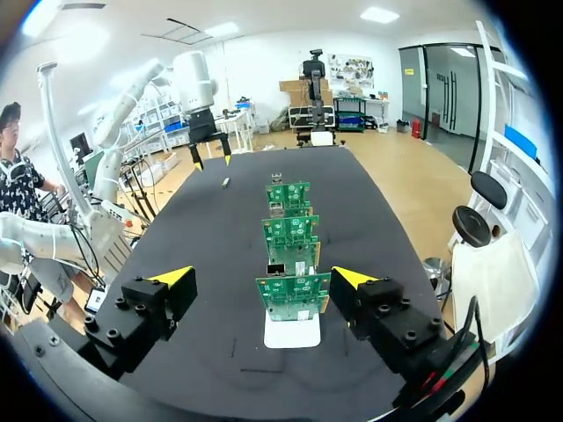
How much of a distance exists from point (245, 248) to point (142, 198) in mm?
1603

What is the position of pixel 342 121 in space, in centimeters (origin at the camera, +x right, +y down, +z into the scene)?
(149.9, -173.0, 336.2)

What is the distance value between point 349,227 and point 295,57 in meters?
4.033

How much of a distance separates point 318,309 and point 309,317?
1.28 inches

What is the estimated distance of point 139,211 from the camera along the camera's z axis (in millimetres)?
2025

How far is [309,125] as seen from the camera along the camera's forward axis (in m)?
3.263

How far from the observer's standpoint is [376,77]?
3027 mm

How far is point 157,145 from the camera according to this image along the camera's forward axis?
4.125 meters

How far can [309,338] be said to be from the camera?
0.662 ft

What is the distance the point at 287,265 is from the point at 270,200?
0.100 metres

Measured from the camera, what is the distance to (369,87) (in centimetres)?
318.7

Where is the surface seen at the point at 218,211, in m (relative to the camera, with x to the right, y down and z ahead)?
(-0.140, 0.017, 0.493)

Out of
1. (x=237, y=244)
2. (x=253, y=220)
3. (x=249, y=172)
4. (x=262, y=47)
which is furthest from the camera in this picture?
(x=262, y=47)

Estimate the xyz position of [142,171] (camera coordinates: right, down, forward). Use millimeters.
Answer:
(-2446, -639, 2903)

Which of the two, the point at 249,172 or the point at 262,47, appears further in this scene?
the point at 262,47

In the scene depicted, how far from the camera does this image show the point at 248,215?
0.461m

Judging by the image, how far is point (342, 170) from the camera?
589 millimetres

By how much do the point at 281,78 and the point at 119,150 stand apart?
144.19 inches

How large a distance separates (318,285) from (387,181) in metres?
2.177

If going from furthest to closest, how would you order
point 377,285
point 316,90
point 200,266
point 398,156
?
point 398,156 → point 316,90 → point 200,266 → point 377,285

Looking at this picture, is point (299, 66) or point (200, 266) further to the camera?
point (299, 66)

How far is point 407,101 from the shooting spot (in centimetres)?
308.9

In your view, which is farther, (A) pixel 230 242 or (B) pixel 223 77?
(B) pixel 223 77
